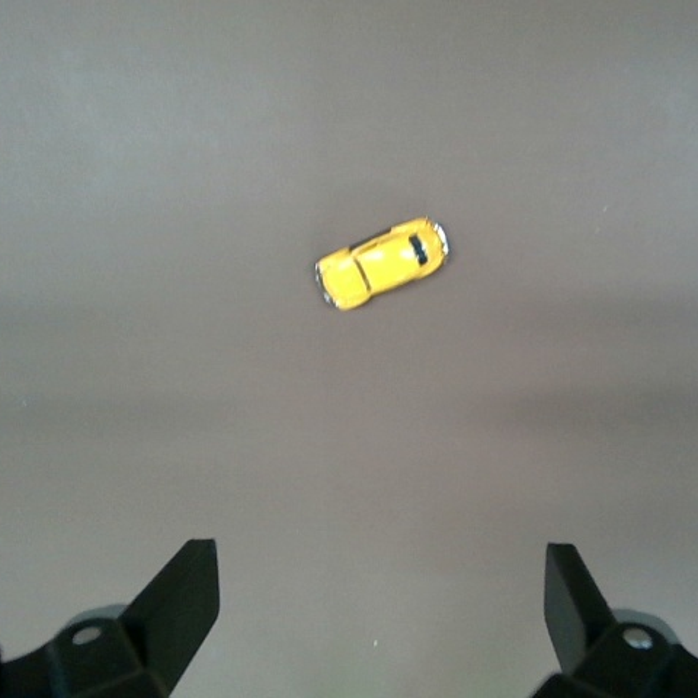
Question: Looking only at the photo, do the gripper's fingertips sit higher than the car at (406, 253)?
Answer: no

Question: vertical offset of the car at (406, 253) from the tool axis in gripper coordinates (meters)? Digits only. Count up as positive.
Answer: 0.104

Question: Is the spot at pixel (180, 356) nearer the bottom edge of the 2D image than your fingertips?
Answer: no

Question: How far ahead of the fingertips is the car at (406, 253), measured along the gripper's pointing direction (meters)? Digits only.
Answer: 0.306

